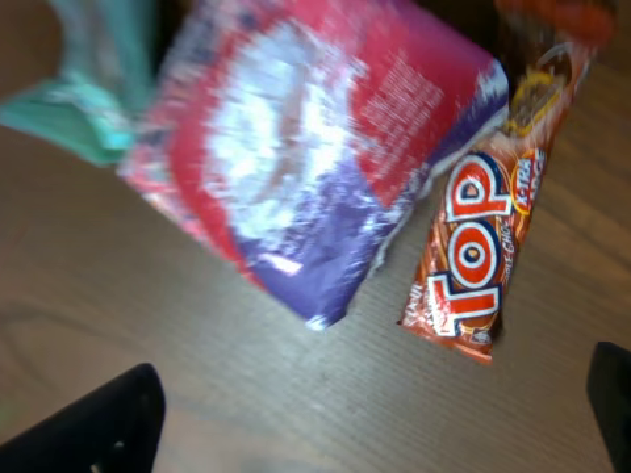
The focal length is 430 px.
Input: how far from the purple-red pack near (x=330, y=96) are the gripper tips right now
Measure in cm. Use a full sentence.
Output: Measured from the fingertips, the purple-red pack near (x=330, y=96) is 10.4 centimeters away.
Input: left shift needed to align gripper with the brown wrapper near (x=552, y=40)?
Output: No.
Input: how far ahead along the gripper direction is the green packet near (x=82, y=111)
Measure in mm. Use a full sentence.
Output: The along-axis distance from the fingertips to the green packet near (x=82, y=111) works out to 138 millimeters.
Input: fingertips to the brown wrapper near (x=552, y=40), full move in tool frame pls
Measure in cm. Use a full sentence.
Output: Using the gripper's own axes, the move from the fingertips to the brown wrapper near (x=552, y=40) is 7.9 centimeters to the right, 7.2 centimeters up and 12.5 centimeters forward.
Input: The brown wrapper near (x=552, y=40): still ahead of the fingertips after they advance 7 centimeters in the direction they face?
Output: Yes.
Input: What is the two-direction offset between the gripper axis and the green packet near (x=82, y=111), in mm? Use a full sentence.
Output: The sideways and vertical offset from the gripper's axis to the green packet near (x=82, y=111) is 137 millimeters to the left and 41 millimeters up.
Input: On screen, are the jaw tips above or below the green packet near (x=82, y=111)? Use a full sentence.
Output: In the picture, the jaw tips are below the green packet near (x=82, y=111).
